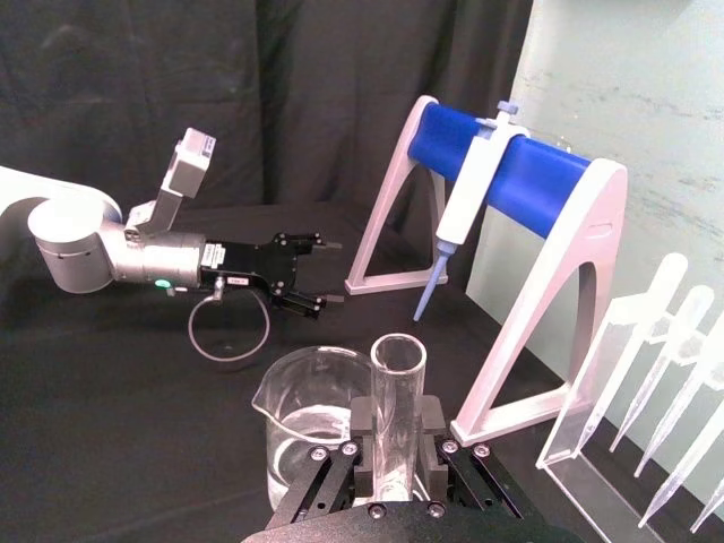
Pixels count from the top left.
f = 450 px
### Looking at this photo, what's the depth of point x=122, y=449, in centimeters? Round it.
~39 cm

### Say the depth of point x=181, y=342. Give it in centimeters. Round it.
~52 cm

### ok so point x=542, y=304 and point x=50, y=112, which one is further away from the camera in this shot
point x=50, y=112

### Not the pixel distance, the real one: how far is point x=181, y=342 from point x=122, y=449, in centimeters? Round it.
~15 cm

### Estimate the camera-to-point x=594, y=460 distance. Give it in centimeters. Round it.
~43 cm

